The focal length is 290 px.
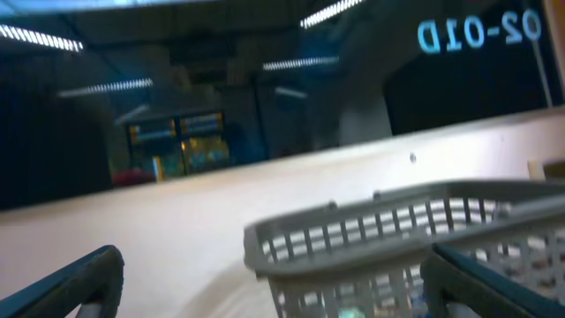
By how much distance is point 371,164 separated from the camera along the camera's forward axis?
70.7 centimetres

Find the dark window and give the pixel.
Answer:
(459, 88)

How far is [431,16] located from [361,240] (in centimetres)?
67.7

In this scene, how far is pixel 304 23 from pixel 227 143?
37.0 centimetres

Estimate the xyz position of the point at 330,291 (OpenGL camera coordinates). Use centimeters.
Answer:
(4.5, -12.3, -26.9)

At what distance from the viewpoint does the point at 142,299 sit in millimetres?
602

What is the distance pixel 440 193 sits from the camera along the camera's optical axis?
572mm

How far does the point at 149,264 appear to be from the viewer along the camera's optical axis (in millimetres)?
610

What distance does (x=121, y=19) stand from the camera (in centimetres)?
65.9

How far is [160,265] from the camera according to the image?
613 mm

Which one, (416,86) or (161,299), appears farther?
(416,86)

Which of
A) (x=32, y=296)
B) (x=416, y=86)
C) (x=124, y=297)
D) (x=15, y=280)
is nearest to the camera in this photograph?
(x=32, y=296)

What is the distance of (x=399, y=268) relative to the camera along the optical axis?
0.897 feet

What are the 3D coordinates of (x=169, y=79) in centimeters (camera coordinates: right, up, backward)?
(-26.5, 18.7, -66.3)

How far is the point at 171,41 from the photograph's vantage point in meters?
0.674

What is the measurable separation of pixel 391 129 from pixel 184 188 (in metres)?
0.530

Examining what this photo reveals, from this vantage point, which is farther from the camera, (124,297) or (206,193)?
(206,193)

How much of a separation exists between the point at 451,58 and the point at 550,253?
0.658 meters
